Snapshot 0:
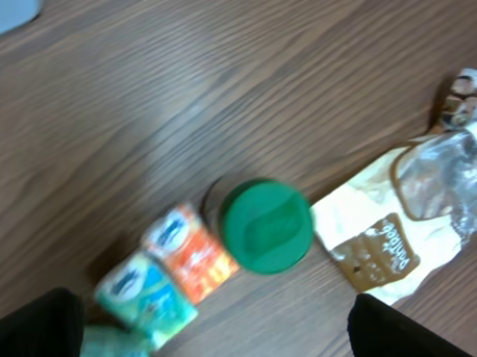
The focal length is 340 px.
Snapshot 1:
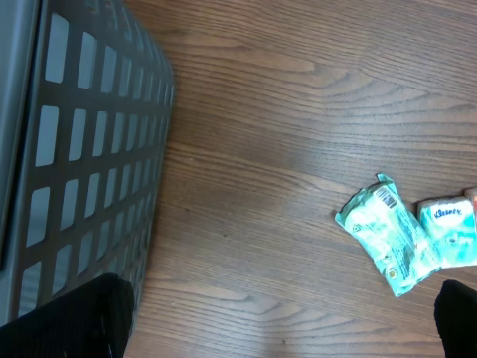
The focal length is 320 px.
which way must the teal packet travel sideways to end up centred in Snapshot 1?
left
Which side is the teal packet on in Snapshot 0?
left
